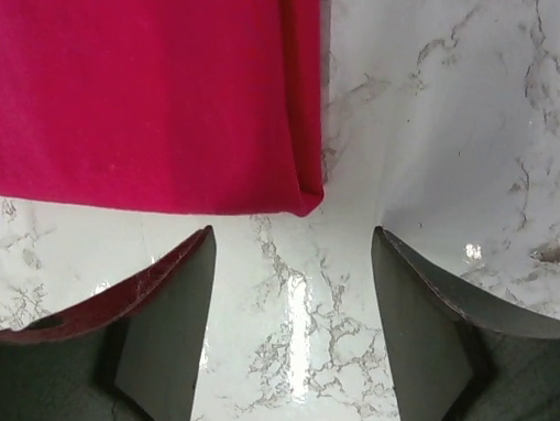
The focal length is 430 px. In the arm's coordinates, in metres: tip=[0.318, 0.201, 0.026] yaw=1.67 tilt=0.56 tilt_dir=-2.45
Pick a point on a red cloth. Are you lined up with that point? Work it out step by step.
Red cloth: pixel (135, 54)
Where the gripper would land: (306, 222)
Offset right in the picture ≈ -0.053 m
Offset up in the picture ≈ 0.061 m
Picture right, in the arm's axes = (cos(yaw), sin(yaw)) = (cos(1.67), sin(1.67)) = (-0.099, 0.995)
Picture up, in the arm's axes = (-sin(yaw), cos(yaw)) = (-0.995, -0.099)
Move = offset right × picture right + offset up × picture up = -0.053 × (-0.099, 0.995) + 0.061 × (-0.995, -0.099) = (-0.055, -0.059) m
Target = tip + move = (0.318, 0.201) + (-0.055, -0.059) = (0.263, 0.142) m
Distance to move = √((-0.055)² + (-0.059)²) = 0.081 m
Lined up (within 0.02 m)? 0.081 ≥ 0.02, so no
